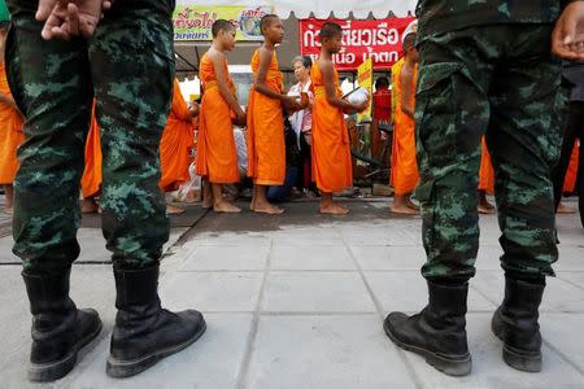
The distance between the camera and the black combat boot at [56, 326] comes out to 1.6m.
The real-world distance between the boot sole at [148, 359] and the black combat boot at [56, 326] is approximately 0.3m.
Between point [537, 270] and the camouflage trousers at [64, 134], the distance is 1.4m.
The camera sees the boot sole at [148, 359] at a depth of 1.6m.
